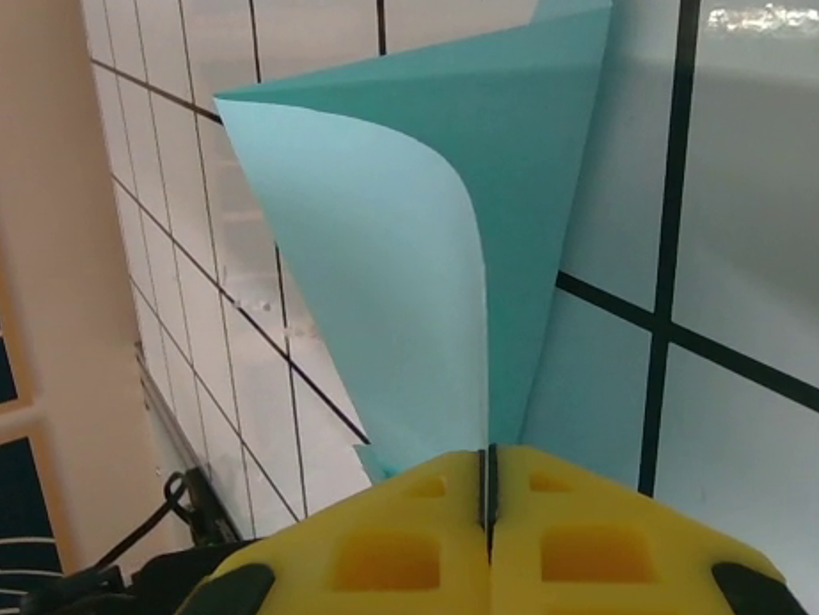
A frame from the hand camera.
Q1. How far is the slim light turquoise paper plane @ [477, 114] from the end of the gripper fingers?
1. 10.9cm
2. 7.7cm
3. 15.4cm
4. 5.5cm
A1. 4

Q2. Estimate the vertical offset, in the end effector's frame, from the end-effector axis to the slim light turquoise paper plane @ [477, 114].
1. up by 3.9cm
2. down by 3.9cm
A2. 1

